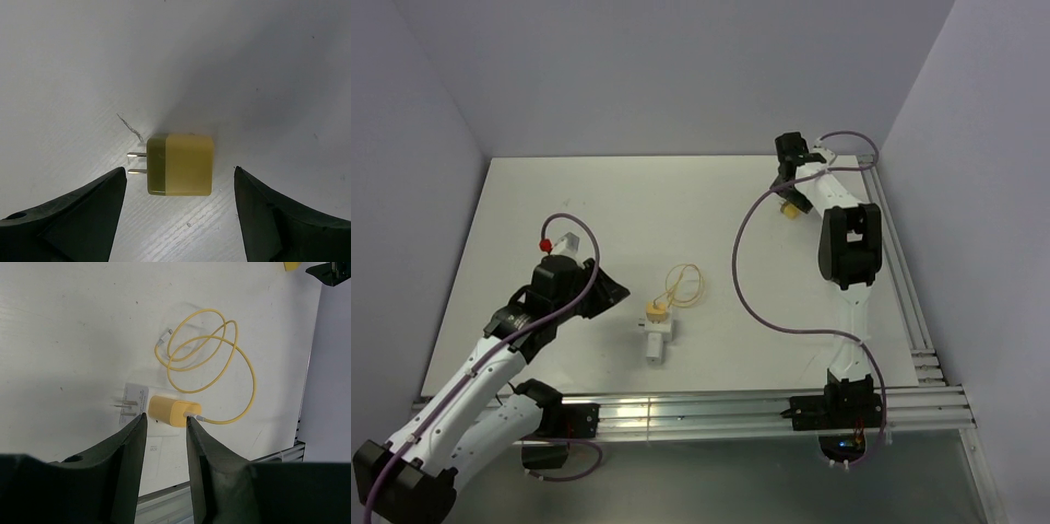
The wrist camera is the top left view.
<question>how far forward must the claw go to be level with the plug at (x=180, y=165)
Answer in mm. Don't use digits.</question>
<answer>Seven millimetres.</answer>
